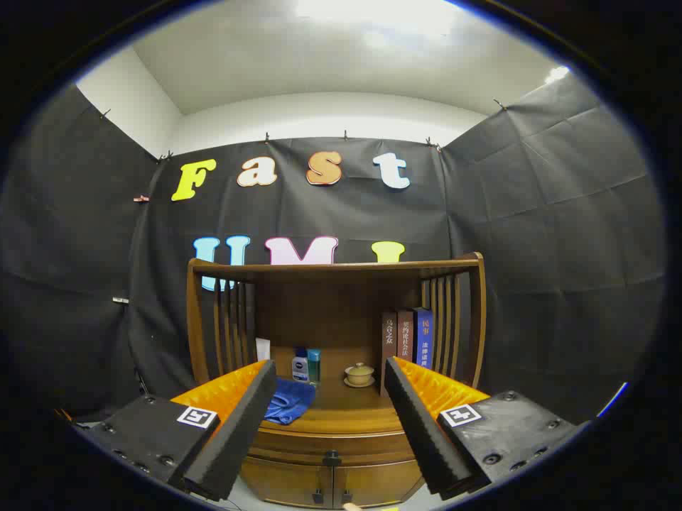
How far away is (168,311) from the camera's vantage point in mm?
972

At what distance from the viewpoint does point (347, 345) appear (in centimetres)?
66.4

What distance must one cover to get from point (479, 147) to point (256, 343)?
5.289ft

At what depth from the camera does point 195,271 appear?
1.244 feet

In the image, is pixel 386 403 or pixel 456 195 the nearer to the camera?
pixel 386 403

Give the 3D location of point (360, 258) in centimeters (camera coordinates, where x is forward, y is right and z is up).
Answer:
(109.1, 9.2, -1.7)

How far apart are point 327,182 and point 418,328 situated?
1025 millimetres

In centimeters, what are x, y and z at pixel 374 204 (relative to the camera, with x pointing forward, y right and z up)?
(119.9, 17.9, 30.9)

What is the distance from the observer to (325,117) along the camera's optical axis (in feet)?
5.06

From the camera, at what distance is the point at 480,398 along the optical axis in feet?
0.24

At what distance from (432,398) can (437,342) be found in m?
0.51

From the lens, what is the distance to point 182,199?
1130 mm

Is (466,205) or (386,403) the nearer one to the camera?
(386,403)

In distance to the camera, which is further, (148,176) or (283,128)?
(283,128)

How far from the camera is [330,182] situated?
4.072ft

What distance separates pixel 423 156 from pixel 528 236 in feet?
3.08

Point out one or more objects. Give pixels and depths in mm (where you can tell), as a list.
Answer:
- blue cloth (290, 401): 385 mm
- slatted side rail (451, 319): 496 mm
- small lidded cup (359, 374): 553 mm
- matching rail (227, 323): 496 mm
- white card (263, 348): 598 mm
- dark knob (332, 458)

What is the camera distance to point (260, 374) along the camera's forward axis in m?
0.11
